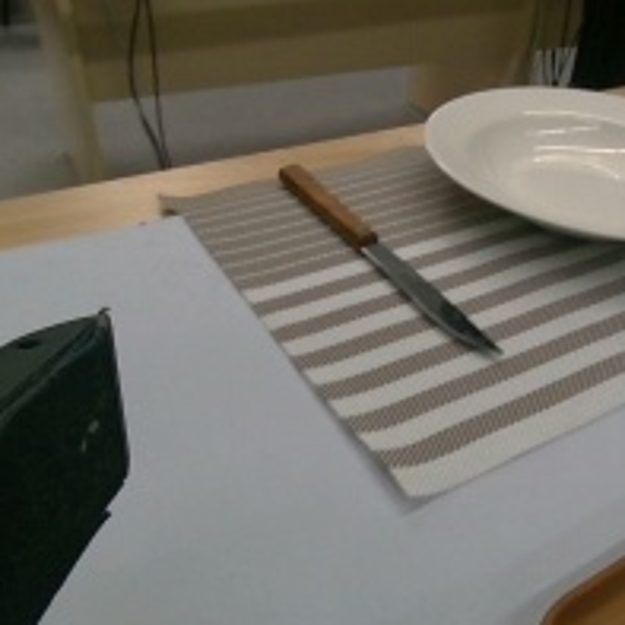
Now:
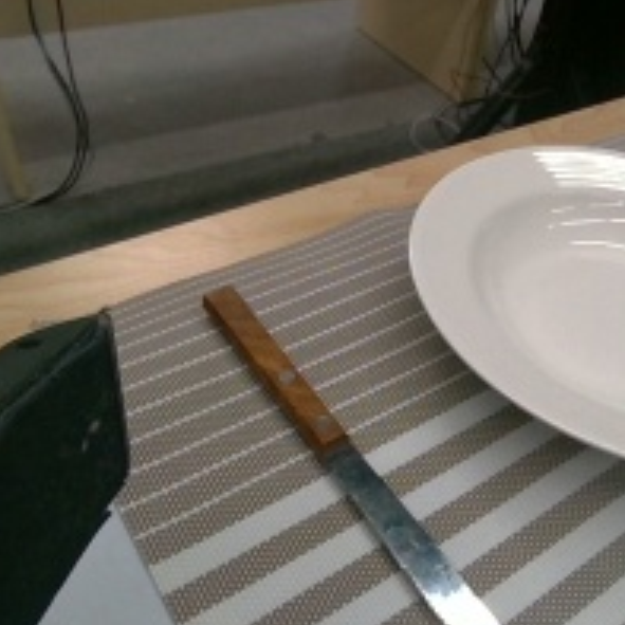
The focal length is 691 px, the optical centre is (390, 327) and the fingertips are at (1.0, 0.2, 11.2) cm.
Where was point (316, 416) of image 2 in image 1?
[358, 224]
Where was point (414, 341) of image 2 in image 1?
[434, 199]
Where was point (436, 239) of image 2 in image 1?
[444, 133]
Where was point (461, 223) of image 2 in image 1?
[464, 126]
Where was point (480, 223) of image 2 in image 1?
[479, 129]
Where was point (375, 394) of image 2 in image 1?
[402, 223]
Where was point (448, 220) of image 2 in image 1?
[454, 124]
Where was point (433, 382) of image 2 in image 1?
[446, 218]
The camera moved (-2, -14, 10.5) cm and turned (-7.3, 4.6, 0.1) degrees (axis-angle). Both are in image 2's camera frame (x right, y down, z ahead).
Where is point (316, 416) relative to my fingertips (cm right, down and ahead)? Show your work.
Same point in image 1: (358, 224)
Lens distortion: small
Without the rotation = (358, 224) rotated by (7.3, -4.6, -0.1) degrees = (300, 131)
Disparity in y = 131 - 416 = -285 px
Pixels from centre = 131 - 327 = -196 px
Depth = (focal length * move down - pixels from centre * move ahead) / disparity = (691 * (-14) - (-196) * 10.5) / (-285) = (-9674 - (-2058)) / (-285) = -7616 / (-285) = 26.7 cm
Right of the camera = (x - centre x) * depth / focal length = (316 - 390) * 26.7 / 691 = -2.9 cm
Down from the camera = (y - centre y) * depth / focal length = (416 - 327) * 26.7 / 691 = 3.4 cm
Offset = (right, down, depth) - fingertips = (-2.9, 3.4, 26.7) - (1.0, 0.2, 11.2) = (-3.9, 3.2, 15.5) cm
Is that point where the fingertips would close? no
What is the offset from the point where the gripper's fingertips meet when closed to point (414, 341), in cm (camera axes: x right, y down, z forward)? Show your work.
Same point in image 1: (434, 199)
Lens distortion: small
Without the rotation = (434, 199) rotated by (7.3, -4.6, -0.1) degrees = (379, 105)
Disparity in y = 105 - 341 = -236 px
Pixels from centre = 105 - 327 = -222 px
Depth = (focal length * move down - pixels from centre * move ahead) / disparity = (691 * (-14) - (-222) * 10.5) / (-236) = (-9674 - (-2331)) / (-236) = -7343 / (-236) = 31.1 cm
Right of the camera = (x - centre x) * depth / focal length = (414 - 390) * 31.1 / 691 = 1.1 cm
Down from the camera = (y - centre y) * depth / focal length = (341 - 327) * 31.1 / 691 = 0.6 cm
Offset = (right, down, depth) - fingertips = (1.1, 0.6, 31.1) - (1.0, 0.2, 11.2) = (0.1, 0.4, 19.9) cm
Is that point where the fingertips would close? no
